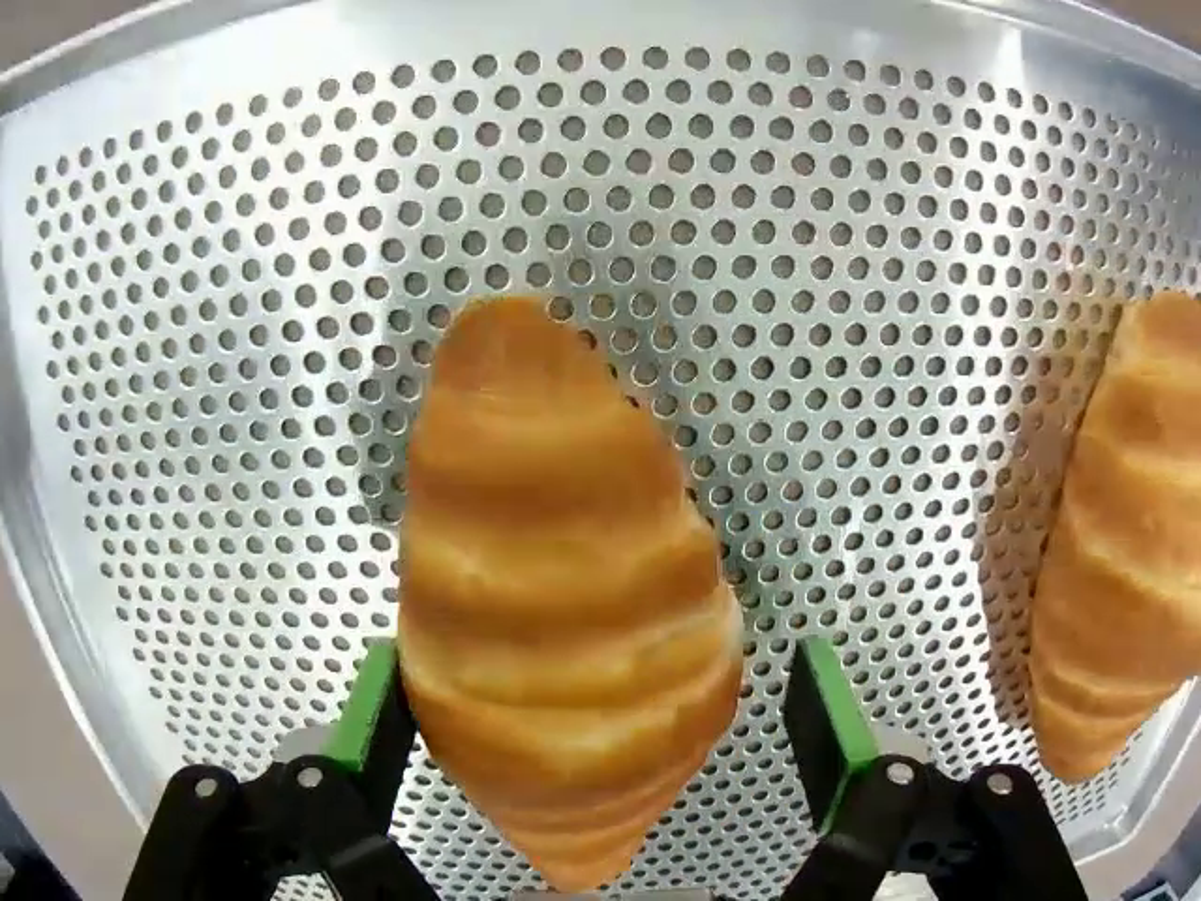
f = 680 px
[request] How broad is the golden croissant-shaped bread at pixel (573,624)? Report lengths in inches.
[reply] Approximately 2.4 in.
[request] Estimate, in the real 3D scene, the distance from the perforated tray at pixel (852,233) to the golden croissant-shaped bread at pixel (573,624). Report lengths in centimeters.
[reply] Approximately 9.4 cm.
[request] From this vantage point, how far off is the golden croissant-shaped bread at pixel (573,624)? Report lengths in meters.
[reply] Approximately 0.110 m.
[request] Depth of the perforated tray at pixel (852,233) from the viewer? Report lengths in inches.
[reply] Approximately 5.0 in.
